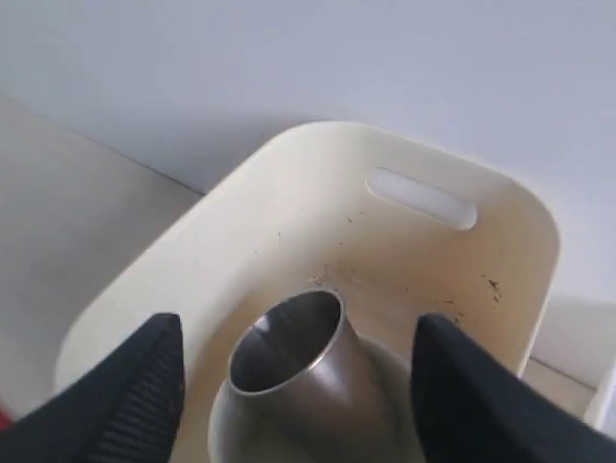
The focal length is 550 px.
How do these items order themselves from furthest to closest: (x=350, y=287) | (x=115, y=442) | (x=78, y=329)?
(x=350, y=287)
(x=78, y=329)
(x=115, y=442)

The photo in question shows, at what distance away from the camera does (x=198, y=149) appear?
0.466 meters

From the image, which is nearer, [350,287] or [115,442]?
[115,442]

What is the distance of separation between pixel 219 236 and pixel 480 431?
0.248 metres

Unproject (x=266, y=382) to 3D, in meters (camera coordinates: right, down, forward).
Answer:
(-0.024, 0.085, 0.317)

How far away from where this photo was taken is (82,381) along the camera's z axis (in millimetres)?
88

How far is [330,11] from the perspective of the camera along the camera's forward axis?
0.308m

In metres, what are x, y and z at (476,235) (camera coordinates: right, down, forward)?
(0.105, 0.002, 0.347)

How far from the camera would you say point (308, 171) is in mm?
364

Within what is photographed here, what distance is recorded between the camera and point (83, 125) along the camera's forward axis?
0.550 meters

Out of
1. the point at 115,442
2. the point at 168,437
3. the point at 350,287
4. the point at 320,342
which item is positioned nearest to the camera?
the point at 115,442

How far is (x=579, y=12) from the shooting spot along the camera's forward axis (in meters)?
0.241

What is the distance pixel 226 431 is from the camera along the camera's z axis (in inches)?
12.53

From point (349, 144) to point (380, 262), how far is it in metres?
0.103

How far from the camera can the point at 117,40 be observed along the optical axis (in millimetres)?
432

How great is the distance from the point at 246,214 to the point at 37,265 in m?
0.219

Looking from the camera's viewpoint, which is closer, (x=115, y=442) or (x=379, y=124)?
(x=115, y=442)

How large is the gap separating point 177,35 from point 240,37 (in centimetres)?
6.1

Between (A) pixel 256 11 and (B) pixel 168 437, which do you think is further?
(A) pixel 256 11

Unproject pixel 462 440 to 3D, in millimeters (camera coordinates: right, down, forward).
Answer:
(25, 34, 93)

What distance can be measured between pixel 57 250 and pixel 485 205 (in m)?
0.343

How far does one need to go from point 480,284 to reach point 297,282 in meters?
0.135

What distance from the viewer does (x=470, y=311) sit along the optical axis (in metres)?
0.382
